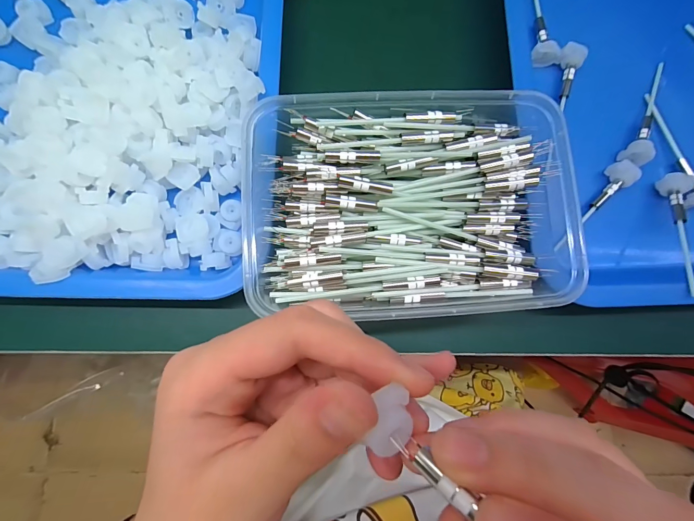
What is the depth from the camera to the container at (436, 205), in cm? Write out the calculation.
Edge pixels: (242, 210), (578, 201)
Real size across the view ≈ 19.0 cm
Size in the image = sqrt((578 - 242)^2 + (210 - 201)^2) = 336 px
Focal length ≈ 340 px
Depth = focal length * real size / size in the image = 340 * 19.0 / 336 = 19.2 cm
